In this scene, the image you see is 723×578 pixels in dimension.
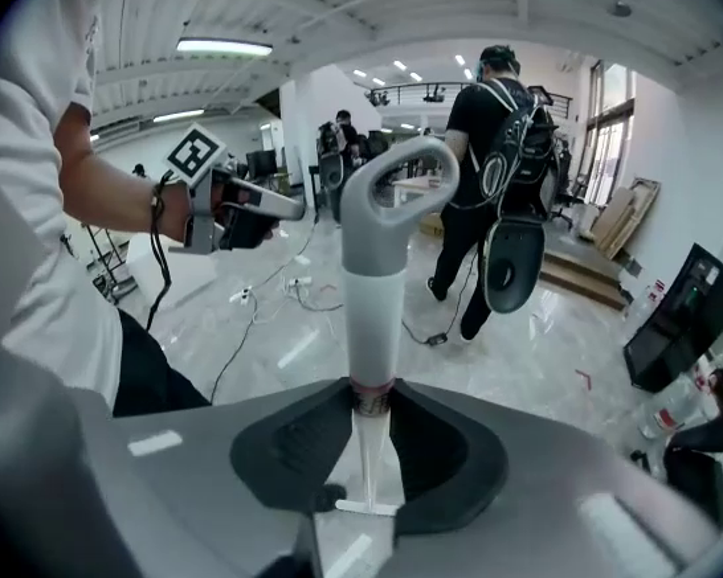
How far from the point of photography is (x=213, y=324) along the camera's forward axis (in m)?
1.414

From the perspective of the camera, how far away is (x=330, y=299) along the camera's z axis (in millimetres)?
1605

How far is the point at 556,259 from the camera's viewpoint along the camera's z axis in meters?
1.691

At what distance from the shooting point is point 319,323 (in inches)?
55.42

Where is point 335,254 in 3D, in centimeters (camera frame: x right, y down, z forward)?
(-29.1, -38.3, 220.9)

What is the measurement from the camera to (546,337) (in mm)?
1122

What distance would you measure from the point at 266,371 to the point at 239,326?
0.502 m

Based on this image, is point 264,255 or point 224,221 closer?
point 224,221

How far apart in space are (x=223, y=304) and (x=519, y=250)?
214.7 centimetres

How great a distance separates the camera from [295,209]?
25.4 cm

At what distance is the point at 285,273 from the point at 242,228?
179.9 centimetres

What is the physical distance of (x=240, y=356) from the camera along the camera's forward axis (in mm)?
1193

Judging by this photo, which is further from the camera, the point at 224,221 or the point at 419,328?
the point at 419,328

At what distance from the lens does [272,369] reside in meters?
1.120

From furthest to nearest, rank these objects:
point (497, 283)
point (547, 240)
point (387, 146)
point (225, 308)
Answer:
point (387, 146)
point (547, 240)
point (225, 308)
point (497, 283)

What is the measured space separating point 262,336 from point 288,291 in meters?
0.494

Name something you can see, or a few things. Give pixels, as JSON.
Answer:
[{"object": "grey loop grip", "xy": [401, 181]}]

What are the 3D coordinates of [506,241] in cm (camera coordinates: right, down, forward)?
(63.3, -20.7, 73.5)
